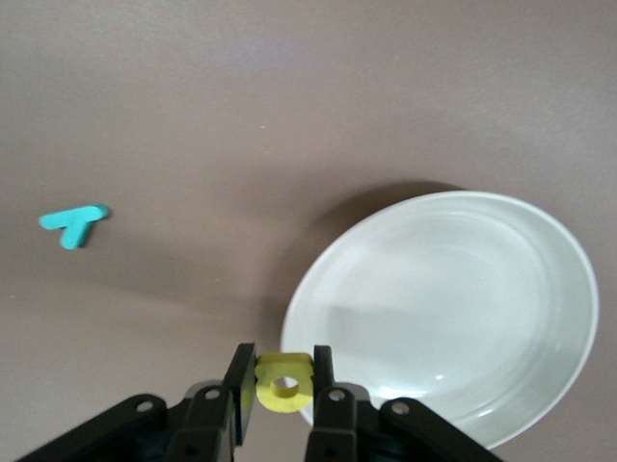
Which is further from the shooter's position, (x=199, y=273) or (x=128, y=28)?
(x=199, y=273)

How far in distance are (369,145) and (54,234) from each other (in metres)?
0.192

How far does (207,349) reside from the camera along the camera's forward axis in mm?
250

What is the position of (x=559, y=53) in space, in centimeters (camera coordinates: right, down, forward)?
(13.8, -9.9, 20.5)

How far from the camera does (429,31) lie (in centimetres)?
19.7

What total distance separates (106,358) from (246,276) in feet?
0.369

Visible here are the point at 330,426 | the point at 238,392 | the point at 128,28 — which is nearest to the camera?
the point at 330,426

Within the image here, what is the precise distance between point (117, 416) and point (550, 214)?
0.253 metres

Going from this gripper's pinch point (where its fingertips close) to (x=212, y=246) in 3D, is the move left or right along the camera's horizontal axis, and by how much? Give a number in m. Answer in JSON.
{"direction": "left", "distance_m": 0.049}

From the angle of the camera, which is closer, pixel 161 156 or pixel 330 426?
pixel 330 426

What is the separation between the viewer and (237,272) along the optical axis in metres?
0.234

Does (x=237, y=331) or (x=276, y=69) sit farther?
(x=237, y=331)

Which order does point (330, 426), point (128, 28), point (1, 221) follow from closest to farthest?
point (330, 426) → point (128, 28) → point (1, 221)

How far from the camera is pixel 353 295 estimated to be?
0.237 meters

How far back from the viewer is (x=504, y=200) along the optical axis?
0.204 metres

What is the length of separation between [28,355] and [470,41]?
13.08 inches

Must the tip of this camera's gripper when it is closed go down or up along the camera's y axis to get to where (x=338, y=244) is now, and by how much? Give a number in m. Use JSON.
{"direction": "up", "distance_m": 0.053}

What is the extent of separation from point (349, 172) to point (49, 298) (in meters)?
0.202

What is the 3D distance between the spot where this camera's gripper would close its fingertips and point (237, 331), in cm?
9.2

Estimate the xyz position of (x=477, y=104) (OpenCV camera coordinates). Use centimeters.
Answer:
(9.5, -7.3, 21.0)

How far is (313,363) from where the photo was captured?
0.143m

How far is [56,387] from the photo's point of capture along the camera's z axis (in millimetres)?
253

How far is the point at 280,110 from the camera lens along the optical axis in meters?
0.205

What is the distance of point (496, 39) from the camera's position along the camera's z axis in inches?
7.89

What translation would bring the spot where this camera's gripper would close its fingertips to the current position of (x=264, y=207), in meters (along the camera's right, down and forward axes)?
(-0.017, -0.075, 0.058)

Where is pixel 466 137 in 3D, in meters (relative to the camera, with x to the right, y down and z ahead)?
(0.090, -0.056, 0.216)

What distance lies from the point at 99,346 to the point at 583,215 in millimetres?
326
